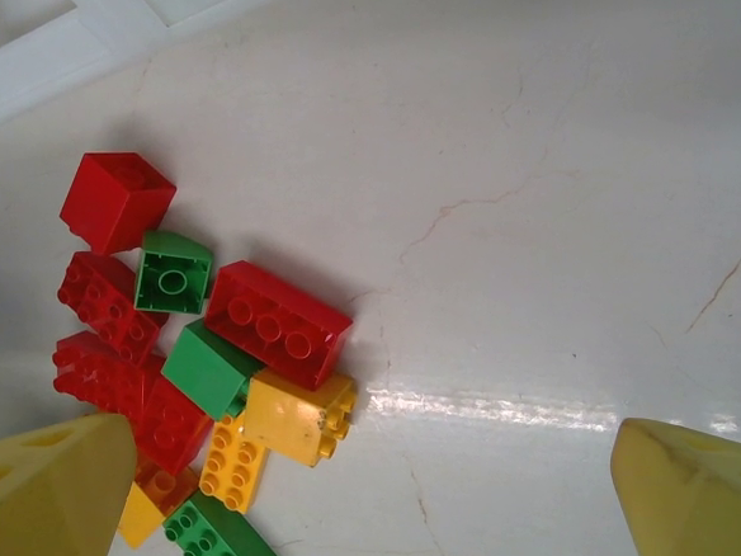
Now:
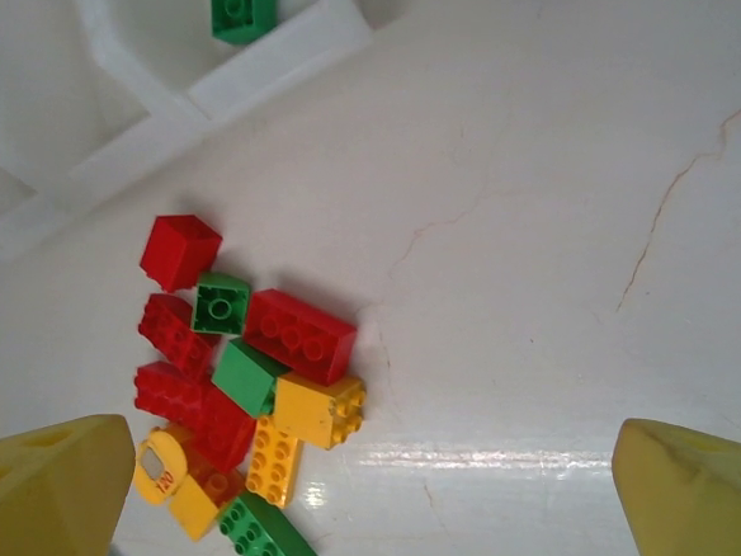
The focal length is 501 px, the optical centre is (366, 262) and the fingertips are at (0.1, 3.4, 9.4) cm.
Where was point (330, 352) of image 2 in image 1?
[322, 352]
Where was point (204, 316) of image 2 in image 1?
[152, 290]
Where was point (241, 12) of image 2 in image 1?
out of view
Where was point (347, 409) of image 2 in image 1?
[339, 421]
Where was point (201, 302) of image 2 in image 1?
[147, 272]
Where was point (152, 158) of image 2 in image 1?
[80, 71]
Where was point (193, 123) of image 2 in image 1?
[141, 26]
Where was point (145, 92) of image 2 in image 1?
out of view
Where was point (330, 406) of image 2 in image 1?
[320, 419]
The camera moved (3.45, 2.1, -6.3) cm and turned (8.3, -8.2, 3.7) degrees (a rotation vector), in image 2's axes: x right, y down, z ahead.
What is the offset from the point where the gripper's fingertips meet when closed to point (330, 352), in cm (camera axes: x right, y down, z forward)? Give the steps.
In image 1: (322, 352)
Lens distortion: small
Without the rotation = (322, 352) rotated by (-8.3, 8.2, -3.7) degrees = (402, 430)
Disparity in y = 430 - 352 = 78 px
Pixels from centre = 430 - 262 = 168 px
Depth = (focal length · move down - pixels from centre · move ahead) / disparity = (501 · 2.1 - 168 · (-6.3)) / 78 = (1052.1 - (-1058.4)) / 78 = 2110.5 / 78 = 27.1 cm
Right of the camera = (x - centre x) · depth / focal length = (330 - 366) · 27.1 / 501 = -1.9 cm
Down from the camera = (y - centre y) · depth / focal length = (352 - 262) · 27.1 / 501 = 4.9 cm
Offset = (right, down, depth) - fingertips = (-1.9, 4.9, 27.1) - (0.1, 3.4, 9.4) = (-2.0, 1.5, 17.7) cm
Between the fingers? no
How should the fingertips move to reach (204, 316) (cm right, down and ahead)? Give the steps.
In image 1: (152, 290)
Lens distortion: small
Without the rotation = (152, 290) rotated by (-8.3, 8.2, -3.7) degrees = (234, 372)
Disparity in y = 372 - 316 = 56 px
Pixels from centre = 372 - 262 = 110 px
Depth = (focal length · move down - pixels from centre · move ahead) / disparity = (501 · 2.1 - 110 · (-6.3)) / 56 = (1052.1 - (-693)) / 56 = 1745.1 / 56 = 31.2 cm
Right of the camera = (x - centre x) · depth / focal length = (204 - 366) · 31.2 / 501 = -10.1 cm
Down from the camera = (y - centre y) · depth / focal length = (316 - 262) · 31.2 / 501 = 3.4 cm
Offset = (right, down, depth) - fingertips = (-10.1, 3.4, 31.2) - (0.1, 3.4, 9.4) = (-10.2, 0.0, 21.8) cm
Between the fingers? no
